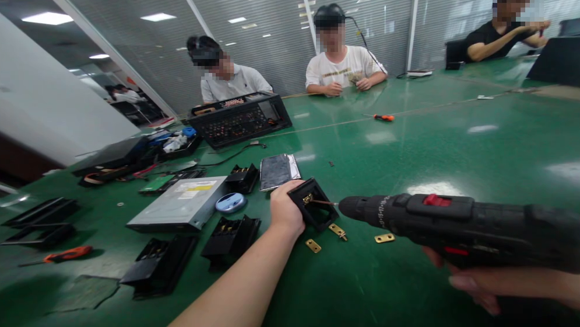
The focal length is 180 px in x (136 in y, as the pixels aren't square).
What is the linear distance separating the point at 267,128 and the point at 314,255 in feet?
2.245

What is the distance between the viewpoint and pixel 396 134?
2774 mm

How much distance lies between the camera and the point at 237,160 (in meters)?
0.676

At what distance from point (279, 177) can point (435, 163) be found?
0.370 meters

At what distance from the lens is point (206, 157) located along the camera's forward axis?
784 mm

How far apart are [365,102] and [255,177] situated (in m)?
1.401

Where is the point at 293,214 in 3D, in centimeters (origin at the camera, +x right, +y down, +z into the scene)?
(0.6, 10.1, 27.3)

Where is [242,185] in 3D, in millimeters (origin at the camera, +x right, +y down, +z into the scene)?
(-113, 72, 474)

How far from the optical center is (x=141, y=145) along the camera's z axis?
100.3cm

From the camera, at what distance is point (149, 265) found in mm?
306

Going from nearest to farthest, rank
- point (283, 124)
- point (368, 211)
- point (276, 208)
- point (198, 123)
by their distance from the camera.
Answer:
point (368, 211)
point (276, 208)
point (198, 123)
point (283, 124)

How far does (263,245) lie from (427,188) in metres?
0.319

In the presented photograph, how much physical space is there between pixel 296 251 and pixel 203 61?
5.014 ft

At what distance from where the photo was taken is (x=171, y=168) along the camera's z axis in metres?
0.749

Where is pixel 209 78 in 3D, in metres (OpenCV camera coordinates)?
(-0.568, -0.816, 1.444)

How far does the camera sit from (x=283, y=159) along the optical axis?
0.522 metres

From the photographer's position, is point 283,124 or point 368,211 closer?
point 368,211

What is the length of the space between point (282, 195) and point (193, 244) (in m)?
0.231

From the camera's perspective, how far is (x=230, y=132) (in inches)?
31.01

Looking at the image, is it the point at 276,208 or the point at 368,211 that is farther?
the point at 276,208

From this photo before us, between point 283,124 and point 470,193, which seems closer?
point 470,193

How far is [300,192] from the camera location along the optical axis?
0.969 feet

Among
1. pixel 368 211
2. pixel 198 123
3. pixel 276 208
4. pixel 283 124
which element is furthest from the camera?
pixel 283 124
